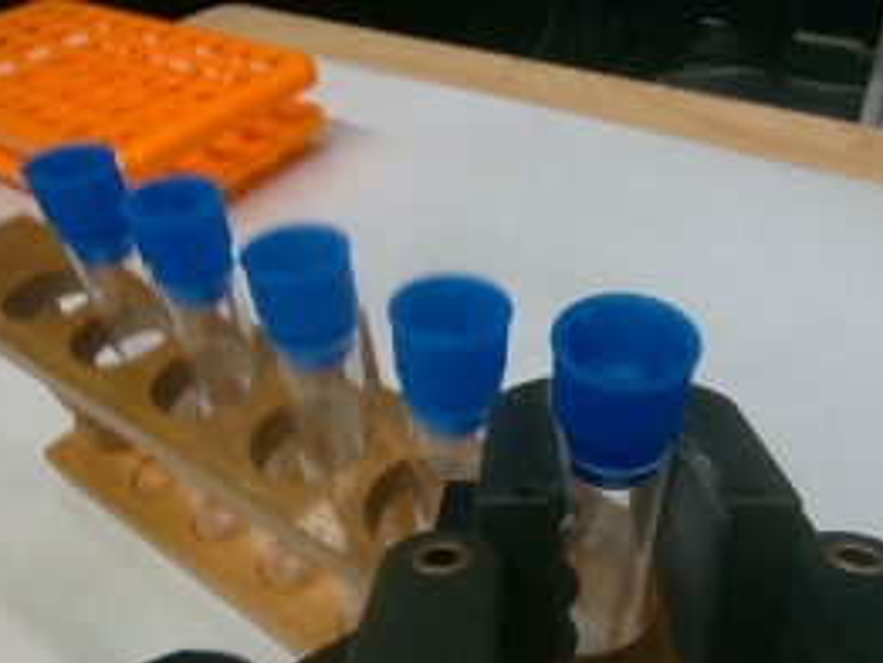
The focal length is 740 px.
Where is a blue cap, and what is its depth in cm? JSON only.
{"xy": [451, 312], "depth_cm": 8.5}
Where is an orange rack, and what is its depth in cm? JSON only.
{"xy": [59, 72], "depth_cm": 38.0}
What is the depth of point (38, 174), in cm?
13.6
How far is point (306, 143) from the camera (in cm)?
40.6
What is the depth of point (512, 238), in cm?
33.1
